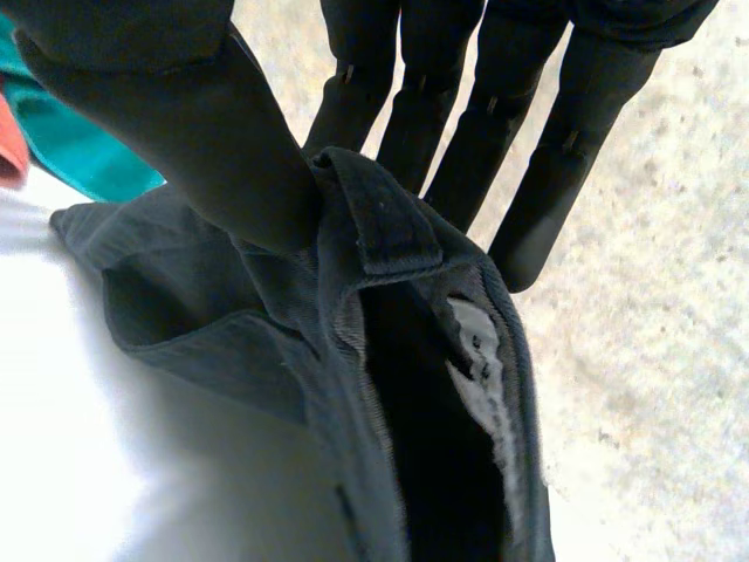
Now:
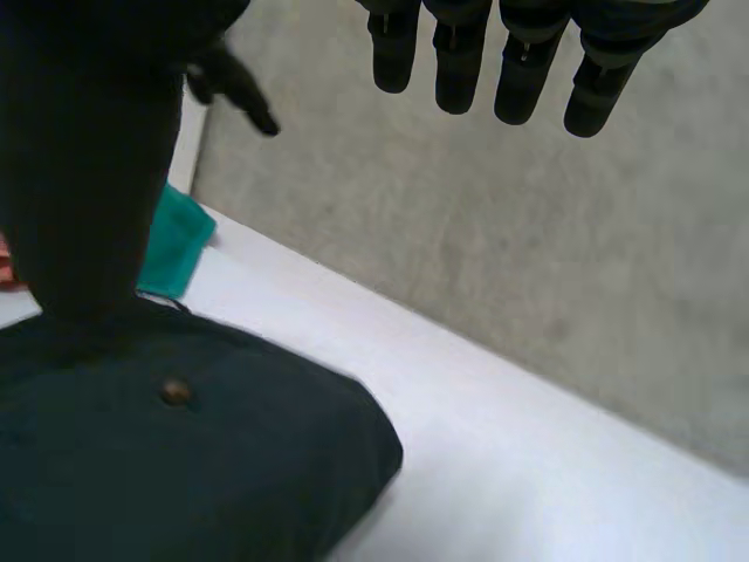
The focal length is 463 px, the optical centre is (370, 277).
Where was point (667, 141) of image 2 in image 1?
[627, 224]
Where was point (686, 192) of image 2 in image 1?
[623, 273]
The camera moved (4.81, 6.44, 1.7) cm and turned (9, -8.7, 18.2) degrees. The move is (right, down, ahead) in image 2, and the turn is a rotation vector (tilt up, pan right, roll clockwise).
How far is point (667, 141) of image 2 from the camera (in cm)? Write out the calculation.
In image 1: (627, 224)
Lens distortion: small
Corrected for the turn = (627, 224) rotated by (-9, 8.7, -18.2) degrees = (699, 199)
Parallax in y = 199 − 141 = 58 px
Pixels from centre = 199 − 277 = -78 px
Depth = (focal length × move down − pixels from centre × move ahead) / parallax = (463 × 6.44 − (-78) × 1.7) / 58 = (2981.72 − (-132.6)) / 58 = 3114.32 / 58 = 53.7 cm
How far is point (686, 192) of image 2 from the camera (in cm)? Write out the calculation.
In image 1: (623, 273)
Lens distortion: small
Corrected for the turn = (623, 273) rotated by (-9, 8.7, -18.2) degrees = (717, 249)
Parallax in y = 249 − 192 = 57 px
Pixels from centre = 249 − 277 = -28 px
Depth = (focal length × move down − pixels from centre × move ahead) / parallax = (463 × 6.44 − (-28) × 1.7) / 57 = (2981.72 − (-47.6)) / 57 = 3029.32 / 57 = 53.1 cm
